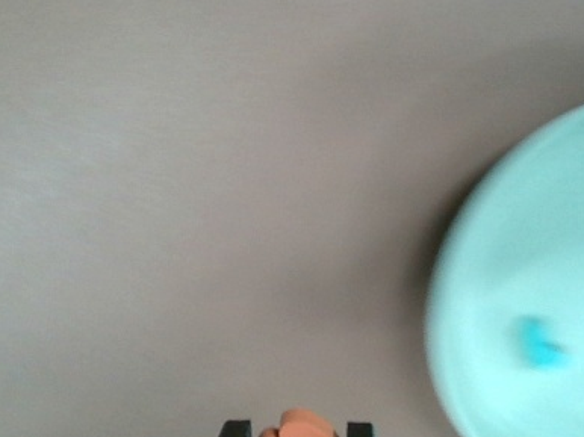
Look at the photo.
The distance between the lens and the teal letter at (540, 344) is 27 cm.
The distance between the lens and pixel (274, 282) is 27 cm.
Pixel (142, 209) lies at roughly 27 cm from the camera.
The camera sees pixel (568, 203) at a depth of 26 cm.
The distance from the camera to pixel (531, 344) is 27 cm.
The distance from the camera to pixel (195, 111) is 26 cm.
In camera coordinates, pixel (341, 71) has a depth of 25 cm.
The camera is separated from pixel (365, 83) by 25 cm.
